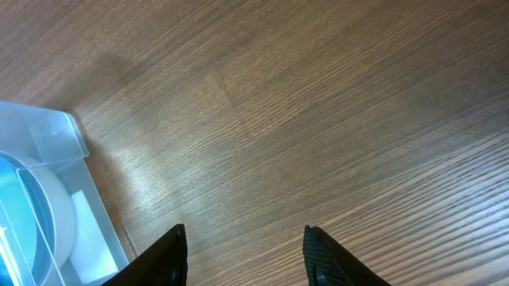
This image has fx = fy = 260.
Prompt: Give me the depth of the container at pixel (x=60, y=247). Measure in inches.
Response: It's roughly 12.1 in from the lens.

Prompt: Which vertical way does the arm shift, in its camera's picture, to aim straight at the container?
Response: Down, as the camera sees it.

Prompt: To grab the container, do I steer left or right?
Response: For the container, it's left.

